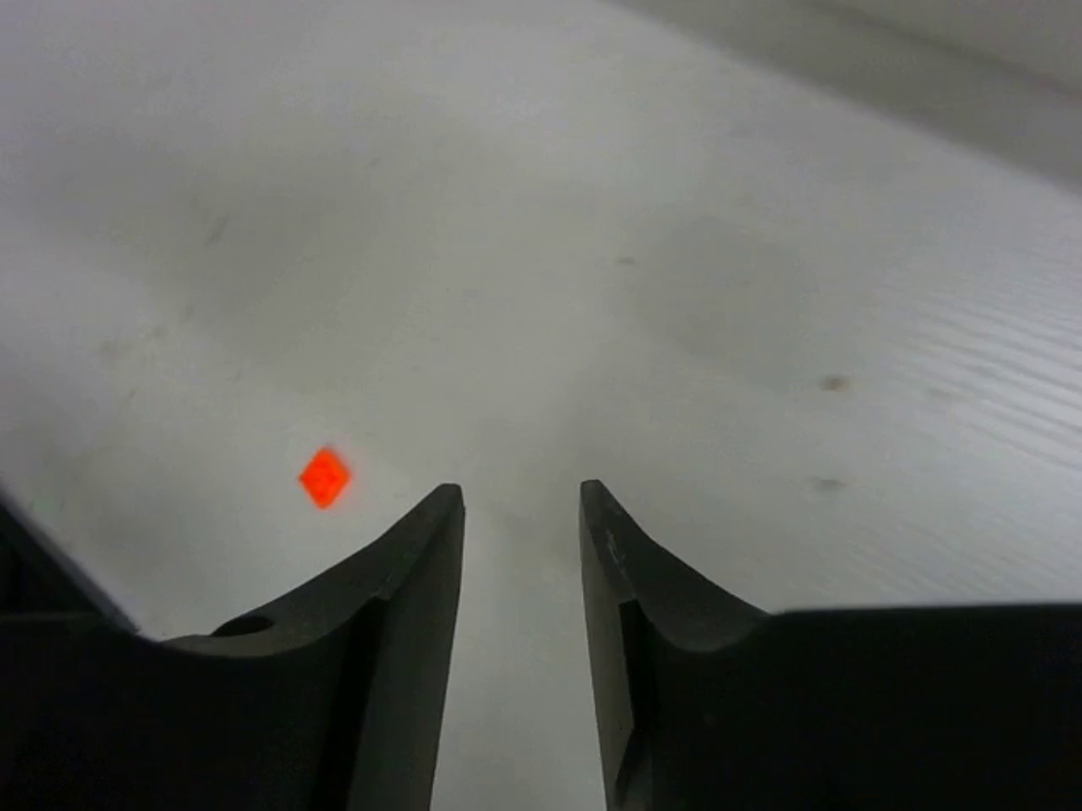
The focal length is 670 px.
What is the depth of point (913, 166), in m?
0.174
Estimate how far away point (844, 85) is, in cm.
18.3
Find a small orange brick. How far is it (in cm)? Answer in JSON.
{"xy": [325, 477], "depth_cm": 24.2}
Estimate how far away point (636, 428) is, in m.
0.198
